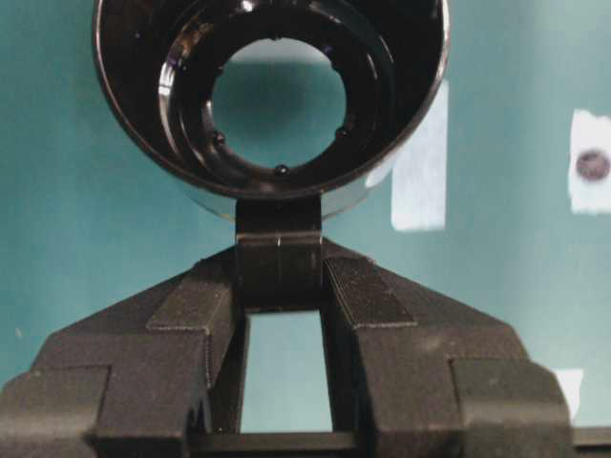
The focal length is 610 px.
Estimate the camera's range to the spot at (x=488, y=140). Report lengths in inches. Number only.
8.2
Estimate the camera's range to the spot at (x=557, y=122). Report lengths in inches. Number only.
8.1
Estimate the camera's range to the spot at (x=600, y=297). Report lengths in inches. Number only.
8.2
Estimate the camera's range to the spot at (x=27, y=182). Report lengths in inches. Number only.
8.5
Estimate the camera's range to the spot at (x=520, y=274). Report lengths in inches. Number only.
8.3
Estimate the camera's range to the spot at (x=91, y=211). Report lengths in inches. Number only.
8.5
